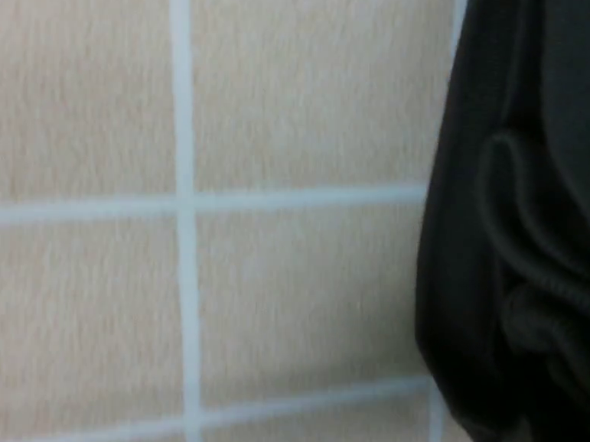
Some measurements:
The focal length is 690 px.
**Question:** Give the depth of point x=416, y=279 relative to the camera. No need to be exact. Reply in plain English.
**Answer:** The distance from the camera to point x=416, y=279 is 12 centimetres.

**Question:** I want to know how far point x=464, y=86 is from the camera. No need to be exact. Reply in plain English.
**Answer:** Point x=464, y=86 appears at a camera distance of 12 centimetres.

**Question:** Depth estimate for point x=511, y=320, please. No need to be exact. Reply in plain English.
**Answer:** The estimated depth of point x=511, y=320 from the camera is 11 centimetres.

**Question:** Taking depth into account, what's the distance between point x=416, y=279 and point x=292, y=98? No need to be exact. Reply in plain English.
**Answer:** From point x=416, y=279 to point x=292, y=98 it is 4 centimetres.

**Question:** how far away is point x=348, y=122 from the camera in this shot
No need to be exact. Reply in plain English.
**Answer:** The camera is separated from point x=348, y=122 by 12 centimetres.

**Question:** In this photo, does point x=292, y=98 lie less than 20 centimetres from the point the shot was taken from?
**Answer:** yes

